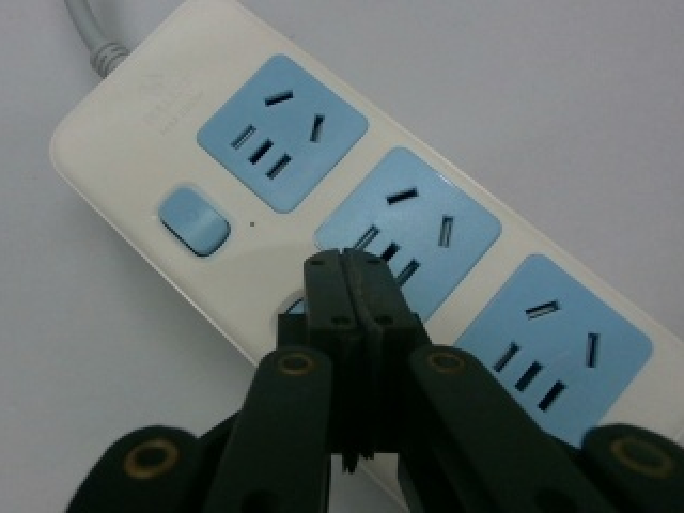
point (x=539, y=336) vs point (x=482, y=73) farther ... point (x=482, y=73)
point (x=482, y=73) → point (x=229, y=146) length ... 0.092 meters
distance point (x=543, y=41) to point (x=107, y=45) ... 0.143 meters
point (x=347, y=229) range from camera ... 0.115 meters
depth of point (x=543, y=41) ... 0.162 meters
